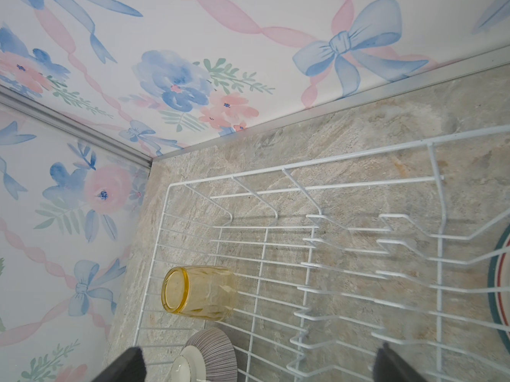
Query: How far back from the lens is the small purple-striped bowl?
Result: About 360 mm.
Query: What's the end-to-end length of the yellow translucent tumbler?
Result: About 114 mm.
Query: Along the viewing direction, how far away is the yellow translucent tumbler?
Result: About 368 mm.
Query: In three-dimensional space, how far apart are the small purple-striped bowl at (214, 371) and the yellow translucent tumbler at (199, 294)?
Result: About 101 mm.
